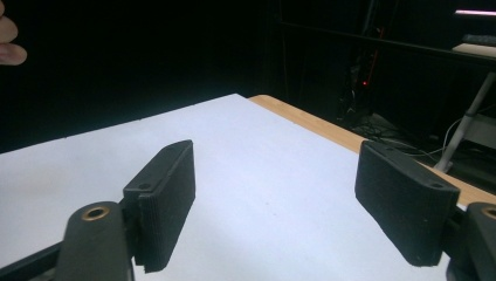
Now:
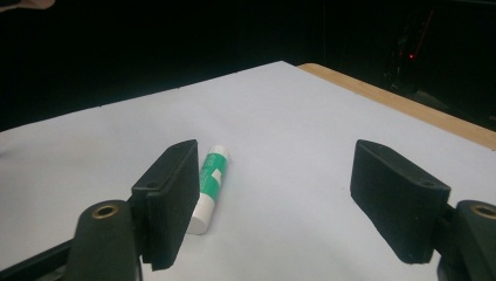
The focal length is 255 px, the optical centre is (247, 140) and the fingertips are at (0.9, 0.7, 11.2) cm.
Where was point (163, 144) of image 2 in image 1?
[124, 172]
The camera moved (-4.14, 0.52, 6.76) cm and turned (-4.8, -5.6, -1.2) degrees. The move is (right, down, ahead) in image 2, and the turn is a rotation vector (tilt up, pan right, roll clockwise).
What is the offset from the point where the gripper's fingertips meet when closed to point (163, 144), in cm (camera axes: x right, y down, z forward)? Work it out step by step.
Same point in image 1: (124, 172)
Lens distortion: small
With the camera's turn undone = (124, 172) rotated by (4.8, 5.6, 1.2) degrees = (154, 147)
Shift in x = 154 − 163 = -9 px, too small to triangulate
Depth by eye ≈ 32.0 cm
Right of the camera ≈ -10.7 cm
Down from the camera ≈ 0.5 cm
Offset = (right, down, depth) − fingertips = (-10.7, 0.5, 32.0) − (0.9, 0.7, 11.2) = (-11.6, -0.2, 20.8) cm
Would closing now pinch that exact spot? no
